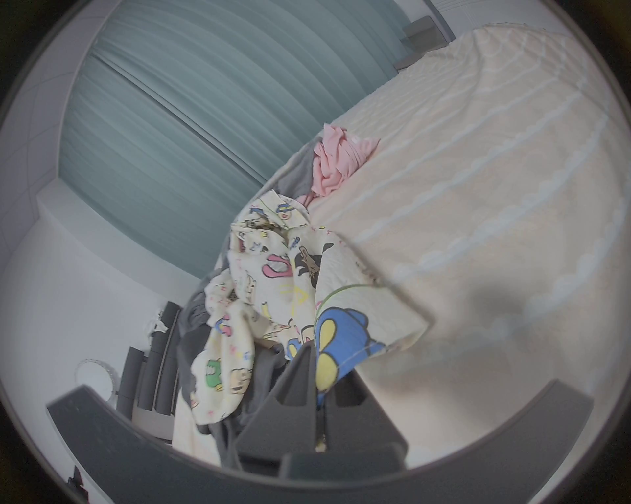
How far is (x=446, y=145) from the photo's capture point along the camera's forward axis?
0.597ft

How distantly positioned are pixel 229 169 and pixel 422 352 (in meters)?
1.481

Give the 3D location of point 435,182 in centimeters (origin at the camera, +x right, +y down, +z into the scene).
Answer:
(14.6, -8.4, 17.1)

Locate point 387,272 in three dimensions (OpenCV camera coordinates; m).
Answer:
(0.072, 0.021, 0.163)

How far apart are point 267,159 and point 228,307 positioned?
1.238 metres

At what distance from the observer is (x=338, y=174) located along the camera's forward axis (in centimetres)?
31.1

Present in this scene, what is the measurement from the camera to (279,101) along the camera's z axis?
34.93 inches

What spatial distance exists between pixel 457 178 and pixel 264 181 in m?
1.342

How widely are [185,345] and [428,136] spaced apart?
20.99 inches

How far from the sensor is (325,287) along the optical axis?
108mm

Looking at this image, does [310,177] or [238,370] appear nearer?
[238,370]

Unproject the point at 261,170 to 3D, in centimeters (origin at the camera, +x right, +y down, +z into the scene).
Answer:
(-41.8, -63.4, 120.7)

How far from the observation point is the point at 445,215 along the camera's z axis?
14.4 cm

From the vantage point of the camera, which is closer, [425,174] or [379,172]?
[425,174]

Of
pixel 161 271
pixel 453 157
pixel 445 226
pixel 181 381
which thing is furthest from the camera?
pixel 161 271

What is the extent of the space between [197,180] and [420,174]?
1555 millimetres

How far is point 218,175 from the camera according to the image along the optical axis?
1.177 m

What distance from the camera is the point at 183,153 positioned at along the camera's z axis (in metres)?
0.995

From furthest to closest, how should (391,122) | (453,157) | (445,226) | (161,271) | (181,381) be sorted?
(161,271) > (391,122) > (181,381) > (453,157) > (445,226)

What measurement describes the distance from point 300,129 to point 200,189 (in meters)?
0.951

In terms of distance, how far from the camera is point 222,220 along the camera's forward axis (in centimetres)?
146.9

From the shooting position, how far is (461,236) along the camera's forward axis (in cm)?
12.3
